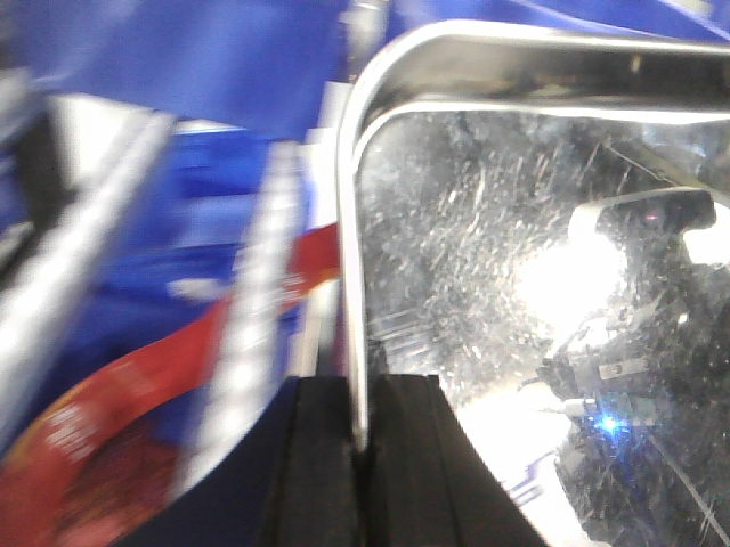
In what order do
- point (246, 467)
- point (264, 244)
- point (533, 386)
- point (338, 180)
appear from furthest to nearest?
point (264, 244)
point (533, 386)
point (338, 180)
point (246, 467)

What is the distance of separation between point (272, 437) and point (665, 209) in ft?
0.49

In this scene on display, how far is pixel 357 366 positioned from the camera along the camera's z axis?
0.11m

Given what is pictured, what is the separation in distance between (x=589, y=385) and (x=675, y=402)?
1.47 inches

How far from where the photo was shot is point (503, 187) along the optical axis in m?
0.16

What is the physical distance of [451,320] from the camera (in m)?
0.15

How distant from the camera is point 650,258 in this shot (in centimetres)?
17.6

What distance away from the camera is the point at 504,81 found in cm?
15.6

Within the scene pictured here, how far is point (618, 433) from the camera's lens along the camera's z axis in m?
0.17

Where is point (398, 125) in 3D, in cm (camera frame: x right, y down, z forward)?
(1.4, -3.4, 15.9)

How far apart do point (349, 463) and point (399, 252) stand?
76 millimetres

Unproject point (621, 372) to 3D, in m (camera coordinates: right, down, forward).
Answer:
(0.082, 0.038, 0.172)

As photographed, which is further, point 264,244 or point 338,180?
point 264,244

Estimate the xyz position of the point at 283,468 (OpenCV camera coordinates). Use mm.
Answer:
(-10, 32, 81)

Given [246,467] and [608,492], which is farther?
[608,492]

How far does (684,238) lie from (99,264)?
17.64 inches

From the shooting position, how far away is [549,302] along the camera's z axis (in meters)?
0.16

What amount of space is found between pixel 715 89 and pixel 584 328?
8.9 centimetres

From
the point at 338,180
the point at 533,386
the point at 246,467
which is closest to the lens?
the point at 246,467

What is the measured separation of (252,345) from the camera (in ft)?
1.37

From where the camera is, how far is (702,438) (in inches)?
7.26

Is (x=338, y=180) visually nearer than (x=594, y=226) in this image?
Yes

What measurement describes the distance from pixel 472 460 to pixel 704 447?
145 mm
